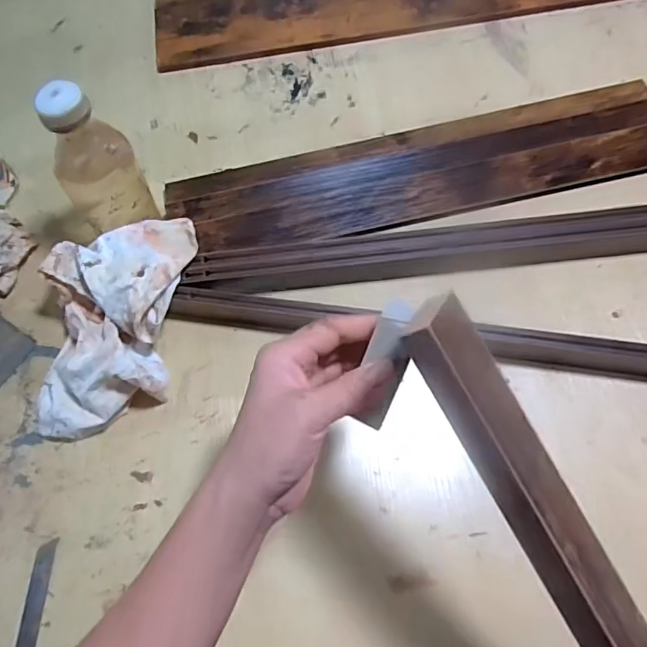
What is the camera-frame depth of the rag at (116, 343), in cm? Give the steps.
Edges: (105, 232), (105, 428)
Real size parallel to the image plane ≈ 18.6 cm
Size in pixels = 428 - 232 = 196 px
Focal length ≈ 520 px
Depth = focal length × real size / size in pixels = 520 × 18.6 / 196 = 49.3 cm
